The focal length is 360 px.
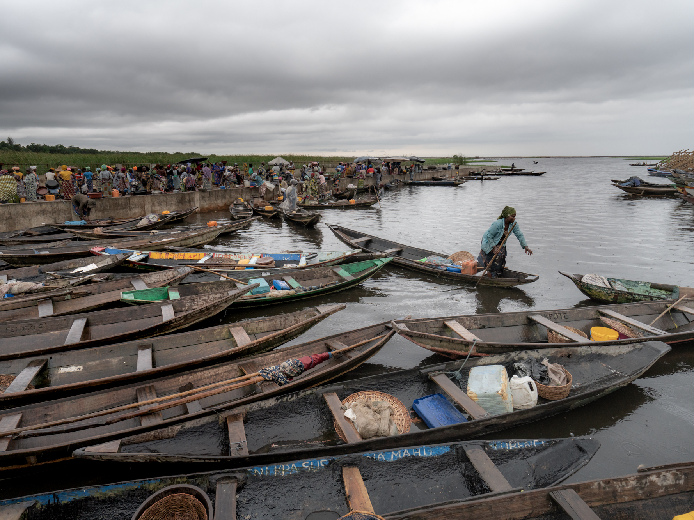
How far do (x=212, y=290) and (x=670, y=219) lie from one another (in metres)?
25.3

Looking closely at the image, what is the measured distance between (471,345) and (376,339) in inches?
57.0

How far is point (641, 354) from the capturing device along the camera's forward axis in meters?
6.00

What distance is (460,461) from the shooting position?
386 centimetres

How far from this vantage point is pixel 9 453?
3.34 m

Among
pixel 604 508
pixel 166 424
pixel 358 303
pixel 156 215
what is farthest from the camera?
pixel 156 215

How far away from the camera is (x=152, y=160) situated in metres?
35.2

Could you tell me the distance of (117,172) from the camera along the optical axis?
65.1 feet

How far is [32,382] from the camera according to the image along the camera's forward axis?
4.78 meters

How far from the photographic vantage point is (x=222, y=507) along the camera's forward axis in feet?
9.83

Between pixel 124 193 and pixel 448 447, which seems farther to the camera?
pixel 124 193

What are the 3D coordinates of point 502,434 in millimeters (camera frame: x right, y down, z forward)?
(2082, 2351, 4996)

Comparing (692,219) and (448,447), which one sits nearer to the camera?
(448,447)

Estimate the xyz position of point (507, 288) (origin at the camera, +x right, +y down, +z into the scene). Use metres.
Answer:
(4.62, 0.82, 10.73)

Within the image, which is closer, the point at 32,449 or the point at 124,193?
the point at 32,449

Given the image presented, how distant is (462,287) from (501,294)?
1038 mm

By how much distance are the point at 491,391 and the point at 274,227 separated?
1678 cm

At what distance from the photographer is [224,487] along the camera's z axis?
10.5ft

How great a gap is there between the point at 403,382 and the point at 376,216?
19.3 m

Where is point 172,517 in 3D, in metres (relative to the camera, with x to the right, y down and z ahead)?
(-1.49, 2.19, 3.03)

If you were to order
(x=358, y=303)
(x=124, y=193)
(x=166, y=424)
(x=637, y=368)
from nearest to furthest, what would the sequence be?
(x=166, y=424)
(x=637, y=368)
(x=358, y=303)
(x=124, y=193)

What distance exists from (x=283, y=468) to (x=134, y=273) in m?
8.96

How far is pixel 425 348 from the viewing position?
5.83 m
